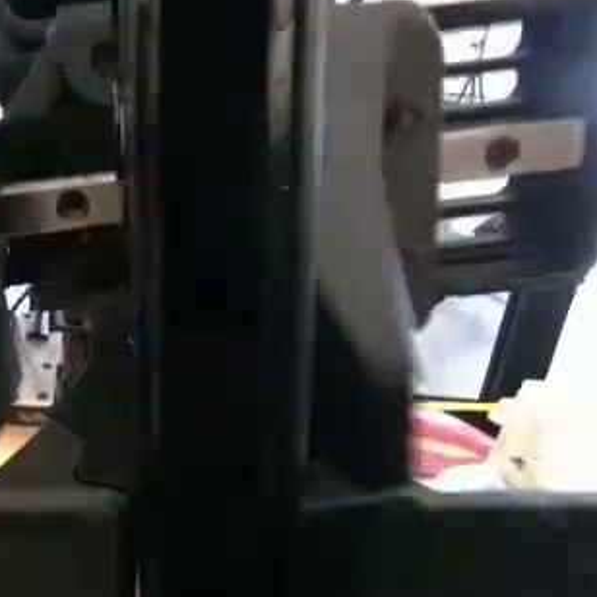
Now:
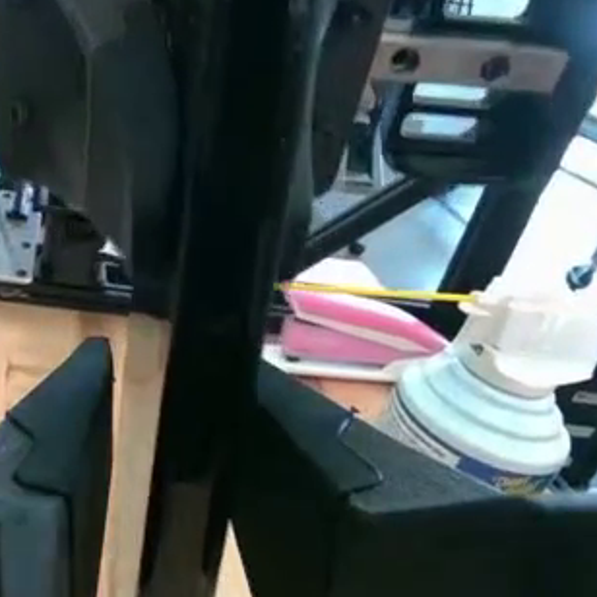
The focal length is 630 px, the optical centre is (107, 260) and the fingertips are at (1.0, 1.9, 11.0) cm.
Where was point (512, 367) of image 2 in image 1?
[555, 478]
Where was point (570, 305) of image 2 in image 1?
out of view
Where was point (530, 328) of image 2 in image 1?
[568, 436]
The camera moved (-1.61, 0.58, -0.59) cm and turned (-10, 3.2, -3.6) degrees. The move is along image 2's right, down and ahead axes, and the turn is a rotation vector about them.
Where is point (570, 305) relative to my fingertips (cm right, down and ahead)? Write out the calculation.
Match in image 1: out of view, so can't triangulate
Estimated depth ≈ 23.0 cm
Right of the camera ≈ 17.2 cm
Down from the camera ≈ 1.7 cm
Offset = (right, down, depth) - fingertips = (17.2, 1.7, 23.0) - (1.0, 1.9, 11.0) = (16.2, -0.2, 12.0) cm
Between the fingers? no
